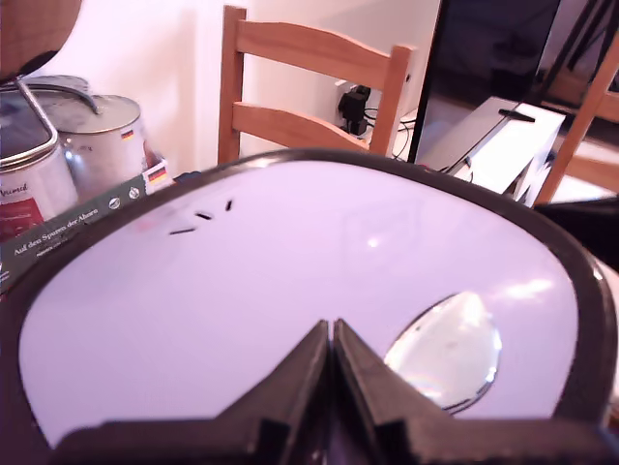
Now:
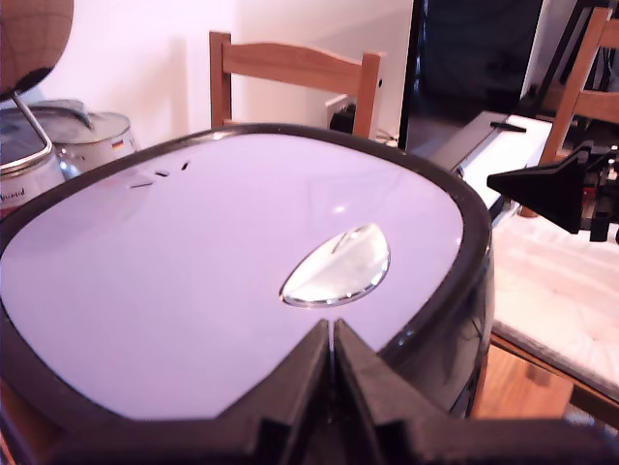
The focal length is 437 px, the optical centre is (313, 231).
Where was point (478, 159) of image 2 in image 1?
[485, 148]
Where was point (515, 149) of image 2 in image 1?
[523, 140]
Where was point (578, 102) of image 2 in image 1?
[601, 103]
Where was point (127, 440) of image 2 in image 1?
on the gripper
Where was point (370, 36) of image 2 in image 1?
[386, 14]
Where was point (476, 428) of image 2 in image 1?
on the gripper
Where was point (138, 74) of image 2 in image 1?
[145, 48]
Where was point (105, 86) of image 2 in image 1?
[110, 61]
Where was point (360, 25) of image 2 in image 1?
[376, 2]
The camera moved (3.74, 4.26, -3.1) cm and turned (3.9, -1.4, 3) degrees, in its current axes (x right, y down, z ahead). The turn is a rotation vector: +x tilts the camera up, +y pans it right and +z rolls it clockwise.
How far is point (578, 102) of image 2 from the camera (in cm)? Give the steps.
Match in image 1: (601, 103)
Lens distortion: small
Without the rotation = (601, 103) rotated by (-3.9, 1.4, -3) degrees = (605, 118)
Disparity in x = 605 - 578 = 27 px
Pixels from centre = 605 - 313 = 292 px
Depth = (focal length * move right - pixels from centre * move ahead) / disparity = (437 * 3.74 - 292 * (-3.1)) / 27 = (1634.38 - (-905.2)) / 27 = 2539.58 / 27 = 94.1 cm
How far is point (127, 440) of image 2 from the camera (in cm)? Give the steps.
Match in image 1: it moves with the camera, so can't triangulate
Depth ~ 5.6 cm
